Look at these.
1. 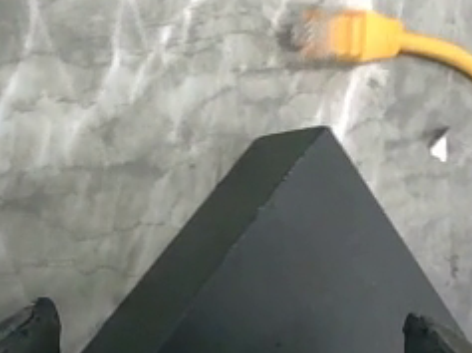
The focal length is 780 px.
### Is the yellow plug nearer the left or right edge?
right

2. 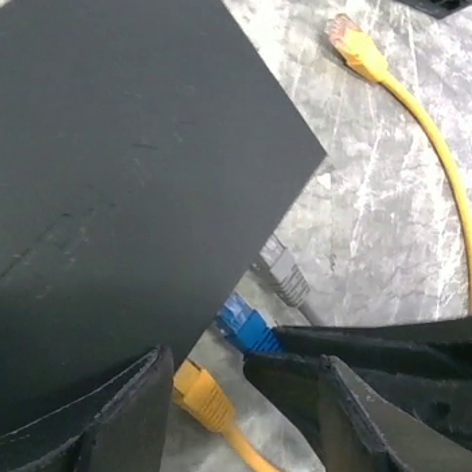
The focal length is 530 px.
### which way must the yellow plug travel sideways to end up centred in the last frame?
left

